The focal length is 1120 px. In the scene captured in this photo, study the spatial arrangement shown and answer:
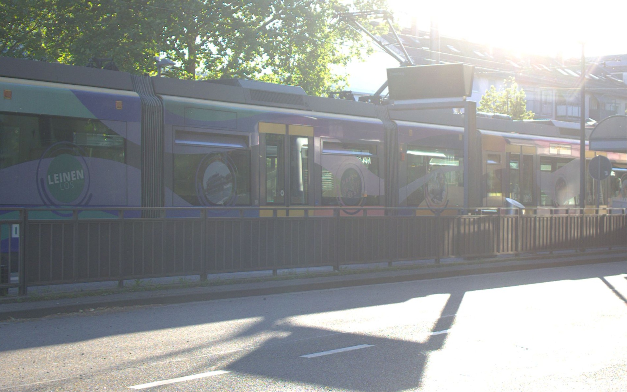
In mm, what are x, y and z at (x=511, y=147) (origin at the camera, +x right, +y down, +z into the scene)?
(4690, -1045, 26166)

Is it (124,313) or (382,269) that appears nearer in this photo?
(124,313)

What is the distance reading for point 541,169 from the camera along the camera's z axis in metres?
27.3

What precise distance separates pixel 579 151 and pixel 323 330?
61.9 feet

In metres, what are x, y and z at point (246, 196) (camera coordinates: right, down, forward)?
(-1.10, 0.07, 18.89)

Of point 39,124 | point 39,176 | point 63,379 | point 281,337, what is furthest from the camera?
point 39,124

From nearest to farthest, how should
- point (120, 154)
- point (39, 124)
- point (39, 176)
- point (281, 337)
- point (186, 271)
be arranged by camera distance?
1. point (281, 337)
2. point (186, 271)
3. point (39, 176)
4. point (120, 154)
5. point (39, 124)

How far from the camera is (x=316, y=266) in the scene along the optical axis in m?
16.1

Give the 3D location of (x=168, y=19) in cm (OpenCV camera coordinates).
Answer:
(-462, -552, 3606)

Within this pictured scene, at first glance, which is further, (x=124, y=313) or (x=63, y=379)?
(x=124, y=313)

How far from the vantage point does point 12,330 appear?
11111 mm

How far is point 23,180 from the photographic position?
50.3 ft

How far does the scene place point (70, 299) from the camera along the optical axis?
1253cm

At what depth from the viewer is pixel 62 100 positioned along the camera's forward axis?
15921 mm

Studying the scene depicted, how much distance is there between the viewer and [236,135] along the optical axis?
18.7 m

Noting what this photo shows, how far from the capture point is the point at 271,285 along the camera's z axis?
15108 millimetres

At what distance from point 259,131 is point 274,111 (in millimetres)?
560

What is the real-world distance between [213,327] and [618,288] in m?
8.17

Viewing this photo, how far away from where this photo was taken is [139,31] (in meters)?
37.0

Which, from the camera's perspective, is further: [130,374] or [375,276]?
[375,276]

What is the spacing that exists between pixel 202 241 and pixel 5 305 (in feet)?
10.5

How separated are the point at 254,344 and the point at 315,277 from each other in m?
5.45

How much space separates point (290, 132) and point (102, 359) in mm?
10742
